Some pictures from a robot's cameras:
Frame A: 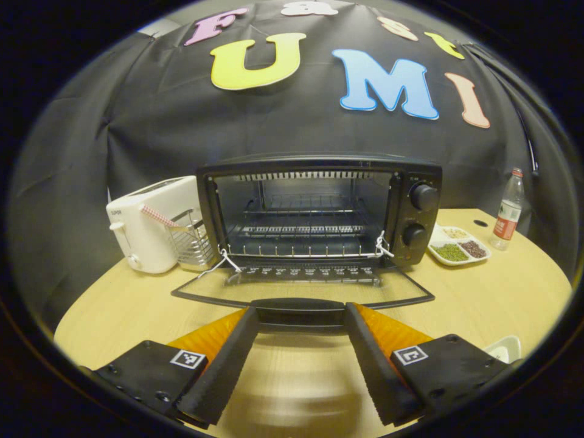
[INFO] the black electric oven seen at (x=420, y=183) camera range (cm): 22.0
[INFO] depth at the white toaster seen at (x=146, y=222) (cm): 27.5
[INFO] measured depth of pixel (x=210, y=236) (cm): 30.5
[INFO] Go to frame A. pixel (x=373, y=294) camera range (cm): 25.4
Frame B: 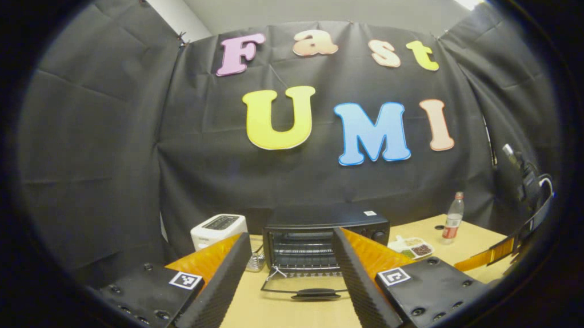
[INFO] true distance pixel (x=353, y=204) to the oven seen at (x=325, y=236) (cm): 18.1
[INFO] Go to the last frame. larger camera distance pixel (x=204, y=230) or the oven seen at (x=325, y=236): oven seen at (x=325, y=236)
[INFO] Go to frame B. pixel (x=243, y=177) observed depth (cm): 81.6
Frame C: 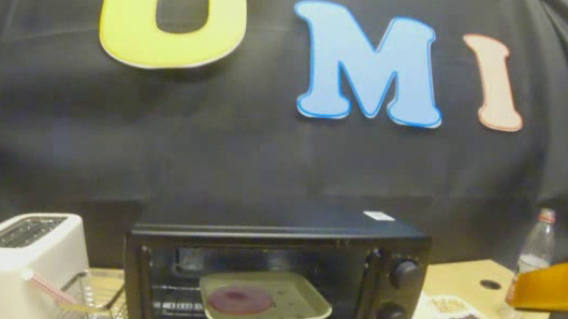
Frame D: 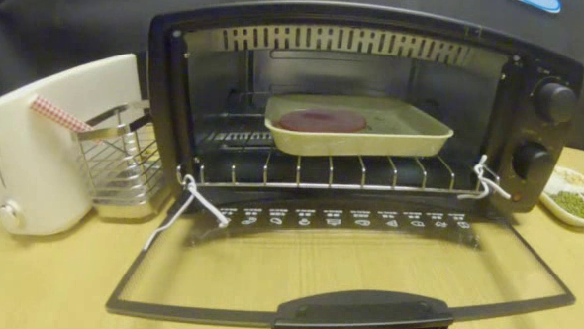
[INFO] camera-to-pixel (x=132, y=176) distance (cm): 28.2
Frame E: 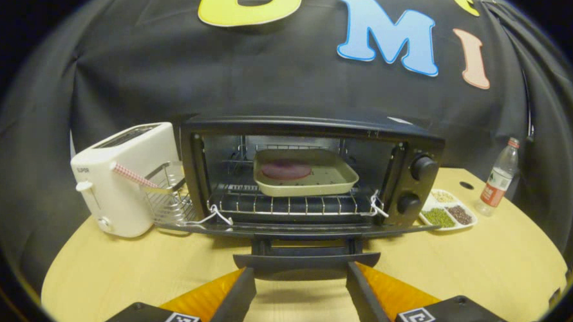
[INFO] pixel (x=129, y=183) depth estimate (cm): 25.5
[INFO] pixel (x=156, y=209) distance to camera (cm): 29.3
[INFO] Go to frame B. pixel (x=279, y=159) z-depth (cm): 80.6
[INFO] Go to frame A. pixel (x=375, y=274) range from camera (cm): 30.2
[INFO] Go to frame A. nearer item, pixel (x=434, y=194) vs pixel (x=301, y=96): pixel (x=434, y=194)
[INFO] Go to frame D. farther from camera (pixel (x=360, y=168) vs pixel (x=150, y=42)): pixel (x=360, y=168)
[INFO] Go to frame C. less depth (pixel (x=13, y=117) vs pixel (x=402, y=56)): pixel (x=13, y=117)
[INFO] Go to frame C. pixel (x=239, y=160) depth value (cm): 68.1
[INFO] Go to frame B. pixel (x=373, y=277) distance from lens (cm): 7.2
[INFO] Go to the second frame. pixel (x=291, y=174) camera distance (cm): 80.5
